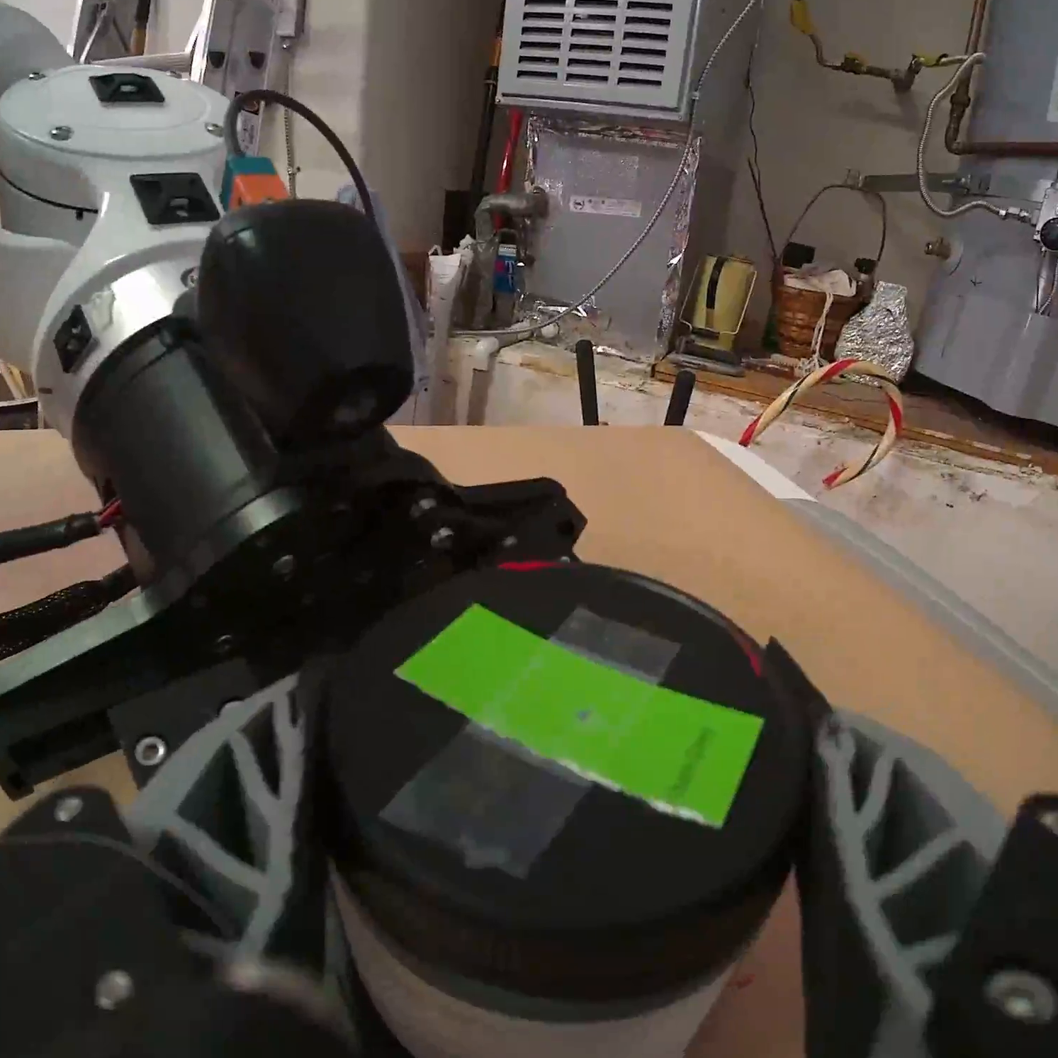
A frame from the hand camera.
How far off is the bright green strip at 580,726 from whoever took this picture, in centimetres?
9.4 cm, roughly.

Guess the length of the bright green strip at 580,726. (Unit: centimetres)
Around 5.0 cm, longest side.

